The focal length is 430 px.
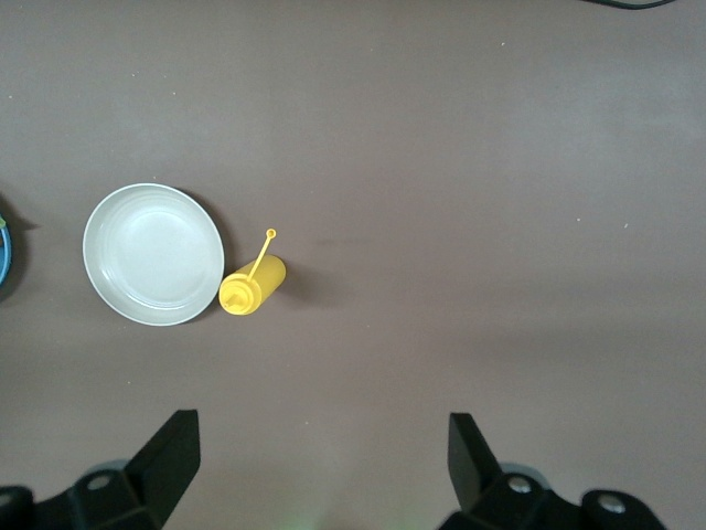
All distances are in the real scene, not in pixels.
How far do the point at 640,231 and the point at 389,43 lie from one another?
1.366 feet

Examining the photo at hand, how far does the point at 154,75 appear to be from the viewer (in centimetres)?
56.3

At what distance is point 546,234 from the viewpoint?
22.75 inches

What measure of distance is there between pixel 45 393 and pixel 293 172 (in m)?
0.521

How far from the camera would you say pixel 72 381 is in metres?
0.653

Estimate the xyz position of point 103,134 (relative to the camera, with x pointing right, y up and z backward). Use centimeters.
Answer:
(-34.7, 18.2, -58.0)

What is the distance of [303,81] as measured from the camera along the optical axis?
21.88 inches

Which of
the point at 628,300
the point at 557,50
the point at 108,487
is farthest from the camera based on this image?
the point at 628,300

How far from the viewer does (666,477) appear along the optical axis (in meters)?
0.637

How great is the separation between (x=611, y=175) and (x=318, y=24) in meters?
0.430

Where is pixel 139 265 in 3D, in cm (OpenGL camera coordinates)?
(-30.9, 0.2, -60.7)

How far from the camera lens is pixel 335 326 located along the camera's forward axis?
61.5 cm

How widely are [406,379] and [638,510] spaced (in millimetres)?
543

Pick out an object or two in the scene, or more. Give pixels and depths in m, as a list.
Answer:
- mustard bottle (254,288): 0.458 m

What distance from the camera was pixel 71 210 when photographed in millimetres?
602

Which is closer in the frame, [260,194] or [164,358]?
[260,194]

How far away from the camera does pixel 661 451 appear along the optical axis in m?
0.630

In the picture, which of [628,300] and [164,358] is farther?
[164,358]
